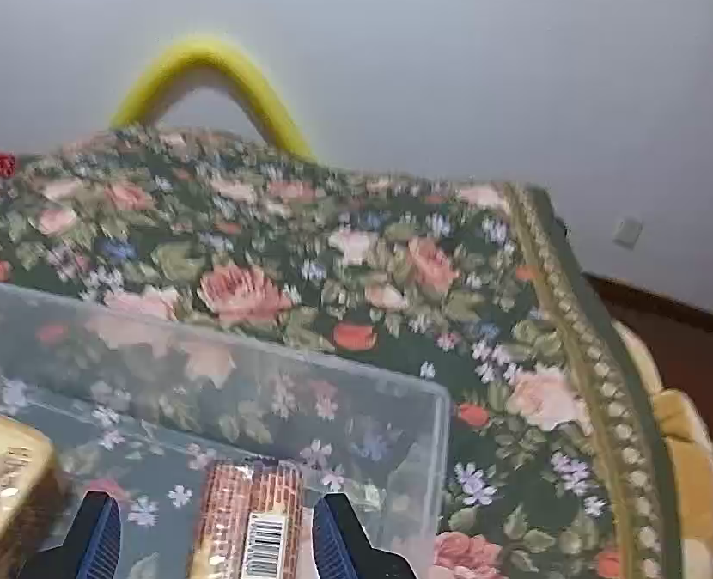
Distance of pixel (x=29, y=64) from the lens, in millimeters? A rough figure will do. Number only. 1151
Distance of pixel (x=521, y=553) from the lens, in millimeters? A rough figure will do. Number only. 229
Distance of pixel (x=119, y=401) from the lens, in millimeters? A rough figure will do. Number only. 255
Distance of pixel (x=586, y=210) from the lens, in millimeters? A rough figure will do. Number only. 1483
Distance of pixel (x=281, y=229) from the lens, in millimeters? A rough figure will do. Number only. 475
